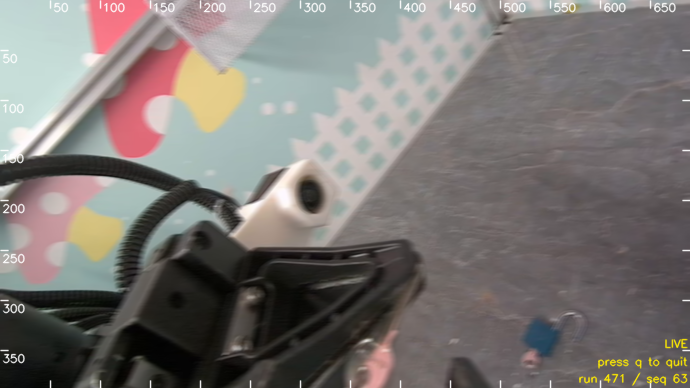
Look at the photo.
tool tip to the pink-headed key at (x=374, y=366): 3 centimeters.
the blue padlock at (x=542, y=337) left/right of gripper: Right.
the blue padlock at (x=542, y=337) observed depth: 34 centimeters.
